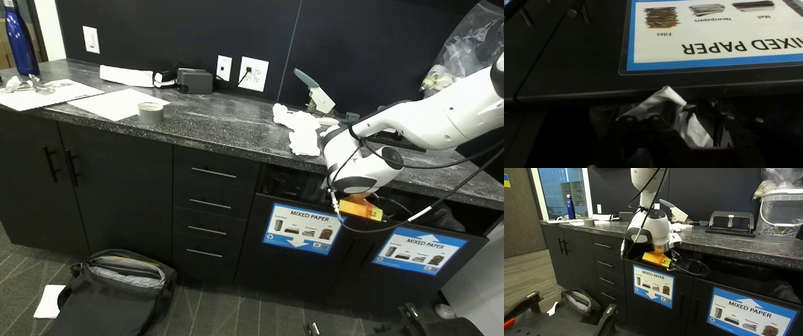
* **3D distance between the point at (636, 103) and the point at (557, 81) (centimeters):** 8
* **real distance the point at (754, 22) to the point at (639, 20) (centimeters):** 15
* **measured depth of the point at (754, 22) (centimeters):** 22
